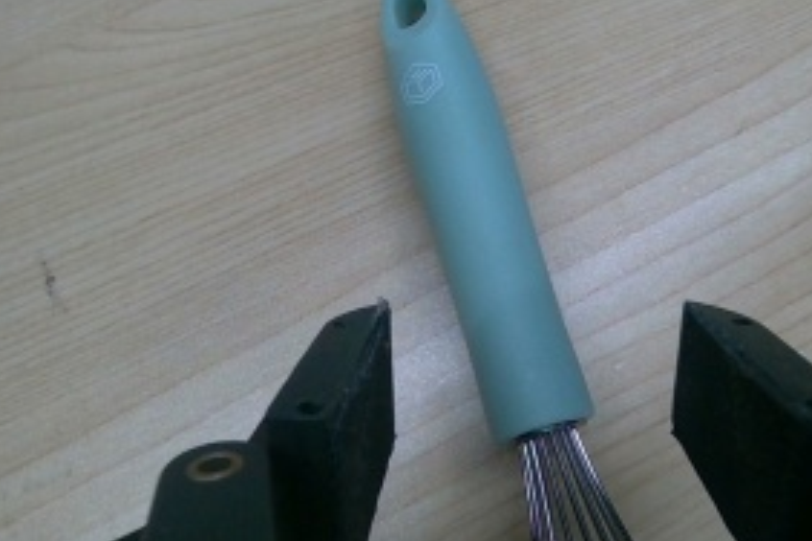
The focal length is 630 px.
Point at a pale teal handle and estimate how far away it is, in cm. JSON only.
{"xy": [447, 119], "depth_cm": 14.2}
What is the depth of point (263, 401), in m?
0.154
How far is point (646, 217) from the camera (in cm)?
16.0
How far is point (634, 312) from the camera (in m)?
0.155
